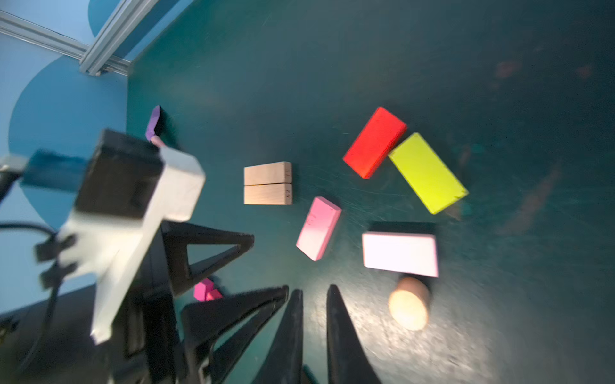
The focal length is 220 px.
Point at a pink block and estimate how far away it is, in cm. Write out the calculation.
Position in the image: (323, 215)
Edge pixels: (306, 254), (329, 201)
Size in pixels = sqrt((329 - 306)^2 + (254 - 201)^2) = 58 px
Real size: about 6.3 cm
Depth = focal length * real size / size in pixels = 220 * 6.3 / 58 = 23.9 cm
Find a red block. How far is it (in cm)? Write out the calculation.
Position in the image: (383, 131)
Edge pixels: (360, 133), (388, 153)
Size in pixels = sqrt((388 - 360)^2 + (153 - 133)^2) = 34 px
Real size: about 3.2 cm
Depth = focal length * real size / size in pixels = 220 * 3.2 / 34 = 20.7 cm
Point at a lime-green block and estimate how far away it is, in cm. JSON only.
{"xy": [432, 180], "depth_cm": 17.7}
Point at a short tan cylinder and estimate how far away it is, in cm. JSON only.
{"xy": [408, 300], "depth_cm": 16.9}
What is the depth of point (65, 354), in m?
0.098
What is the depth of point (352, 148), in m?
0.217
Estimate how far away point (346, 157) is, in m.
0.221
